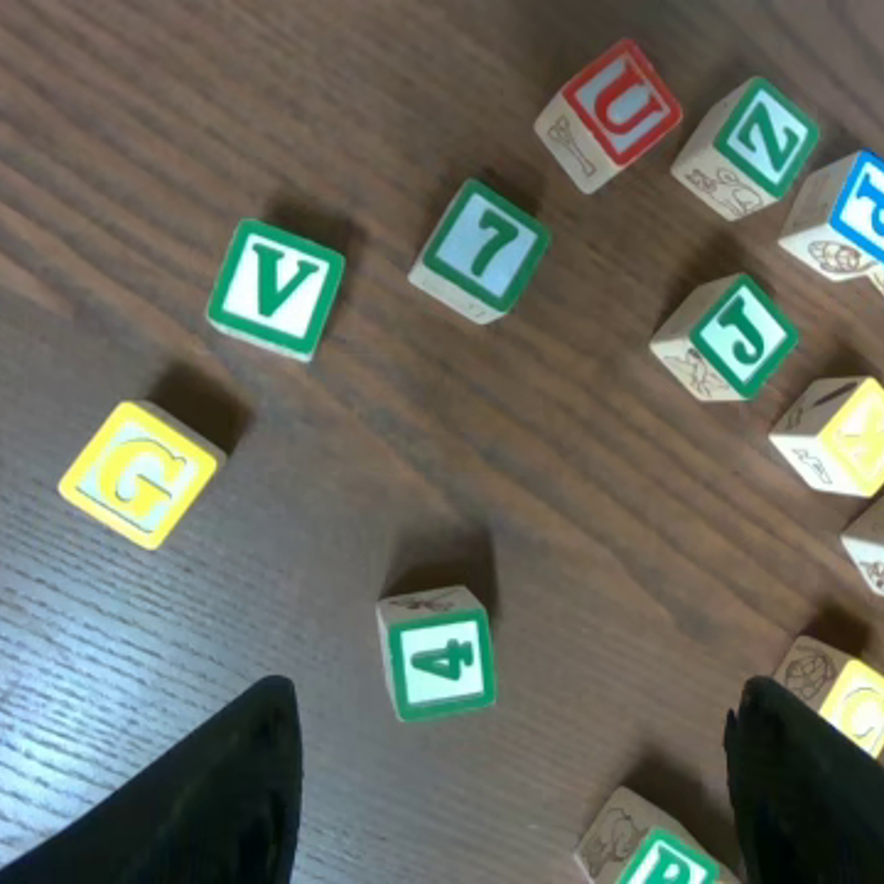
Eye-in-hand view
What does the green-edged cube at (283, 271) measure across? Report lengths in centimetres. 3 cm
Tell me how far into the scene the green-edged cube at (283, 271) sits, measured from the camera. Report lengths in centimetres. 22 cm
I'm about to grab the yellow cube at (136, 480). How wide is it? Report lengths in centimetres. 3 cm
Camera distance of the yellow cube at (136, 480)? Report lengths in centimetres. 21 cm
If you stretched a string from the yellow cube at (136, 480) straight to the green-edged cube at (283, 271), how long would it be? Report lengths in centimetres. 7 cm
